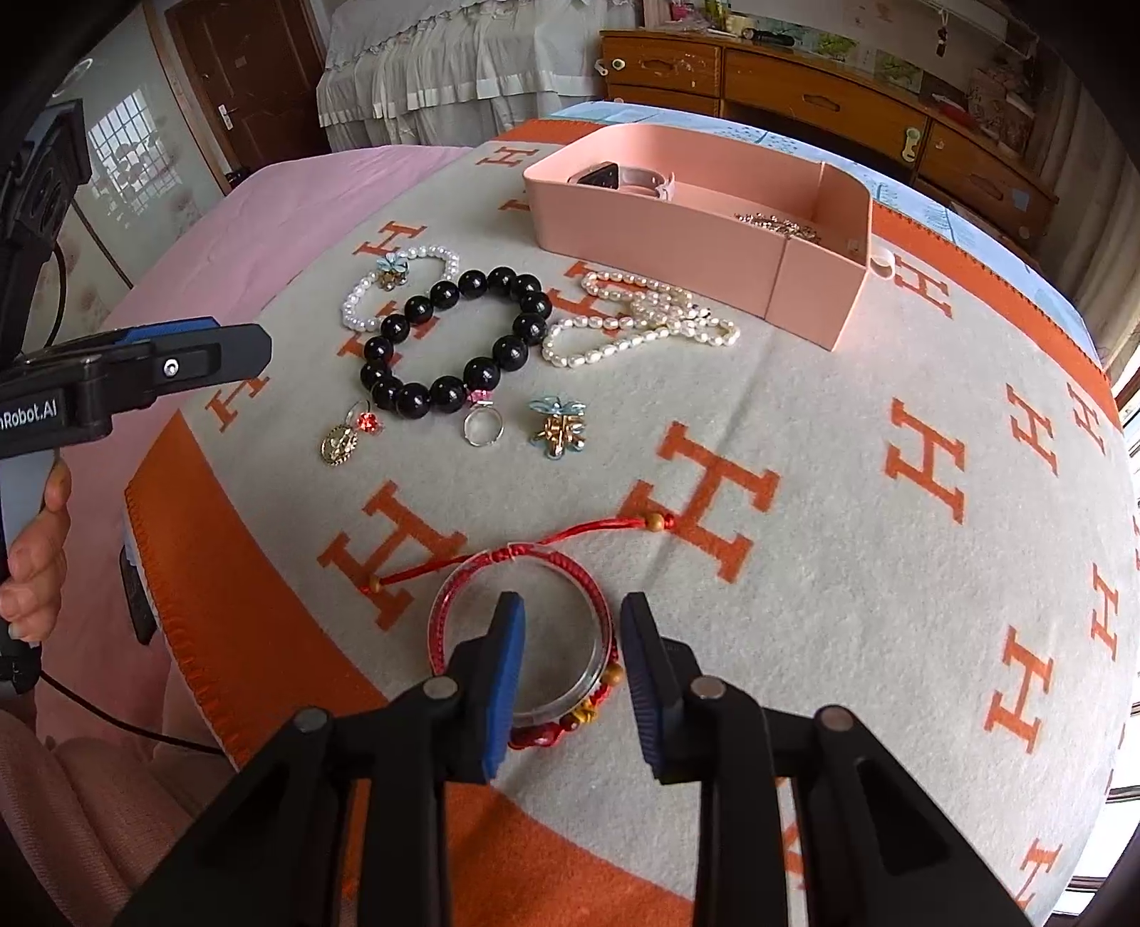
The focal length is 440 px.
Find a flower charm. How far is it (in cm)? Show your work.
Location: (563, 423)
Edges: (557, 397), (557, 459)
Size in pixels = 459 - 397 = 62 px
Real size: about 2.2 cm
Depth = focal length * real size / size in pixels = 440 * 2.2 / 62 = 15.6 cm
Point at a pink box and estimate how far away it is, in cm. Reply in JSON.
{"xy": [690, 242], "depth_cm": 16.8}
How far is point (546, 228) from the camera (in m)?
0.203
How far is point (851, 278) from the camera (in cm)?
13.3
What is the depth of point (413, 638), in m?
0.135
